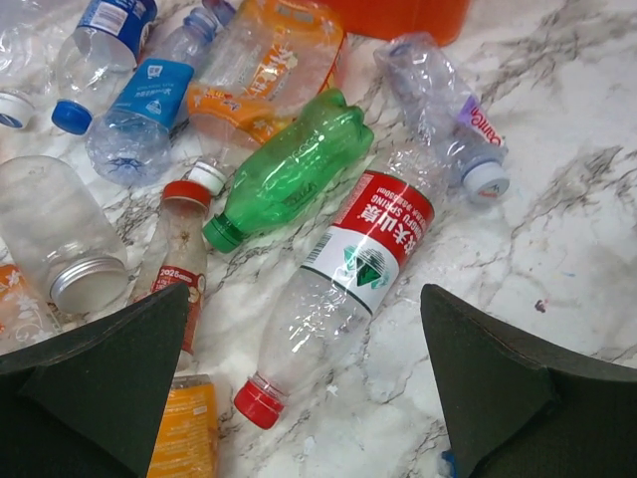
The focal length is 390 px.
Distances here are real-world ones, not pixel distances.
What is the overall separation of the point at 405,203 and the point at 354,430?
0.546 feet

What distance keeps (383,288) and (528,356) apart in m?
0.190

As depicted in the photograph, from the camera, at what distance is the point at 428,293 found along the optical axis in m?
0.140

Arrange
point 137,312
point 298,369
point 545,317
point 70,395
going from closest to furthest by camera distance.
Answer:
point 70,395, point 137,312, point 298,369, point 545,317

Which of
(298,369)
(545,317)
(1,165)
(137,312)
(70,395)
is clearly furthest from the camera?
(1,165)

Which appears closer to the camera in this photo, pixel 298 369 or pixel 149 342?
pixel 149 342

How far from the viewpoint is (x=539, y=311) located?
0.976 feet

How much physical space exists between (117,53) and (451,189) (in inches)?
13.97

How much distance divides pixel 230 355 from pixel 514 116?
1.085ft

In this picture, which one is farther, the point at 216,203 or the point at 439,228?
the point at 216,203

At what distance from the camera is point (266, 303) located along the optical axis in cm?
31.9

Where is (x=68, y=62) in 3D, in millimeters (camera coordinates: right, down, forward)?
(-243, -174, 370)

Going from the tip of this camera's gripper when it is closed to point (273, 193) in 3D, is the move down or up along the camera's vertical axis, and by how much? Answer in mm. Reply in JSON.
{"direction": "up", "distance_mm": 57}

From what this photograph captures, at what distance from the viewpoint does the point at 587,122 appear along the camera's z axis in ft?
1.158

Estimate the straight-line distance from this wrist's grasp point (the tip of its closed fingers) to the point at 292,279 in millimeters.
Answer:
129

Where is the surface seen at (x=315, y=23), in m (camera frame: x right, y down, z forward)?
(-0.006, -0.197, 0.346)

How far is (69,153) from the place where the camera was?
39.3 cm

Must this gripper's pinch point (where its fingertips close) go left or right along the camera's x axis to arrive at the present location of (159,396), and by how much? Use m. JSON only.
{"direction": "left", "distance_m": 0.045}

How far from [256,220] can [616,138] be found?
0.326 metres

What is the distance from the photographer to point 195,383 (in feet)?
0.839

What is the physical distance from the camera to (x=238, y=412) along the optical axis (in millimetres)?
290

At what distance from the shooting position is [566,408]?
6.1cm

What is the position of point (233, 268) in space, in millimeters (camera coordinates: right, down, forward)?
(-75, 21, 332)

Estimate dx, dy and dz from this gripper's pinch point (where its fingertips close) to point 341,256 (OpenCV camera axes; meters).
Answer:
(0.020, -0.010, 0.113)

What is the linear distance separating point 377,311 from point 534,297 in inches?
4.82

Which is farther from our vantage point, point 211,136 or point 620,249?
point 211,136

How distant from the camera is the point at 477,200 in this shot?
31.6 cm
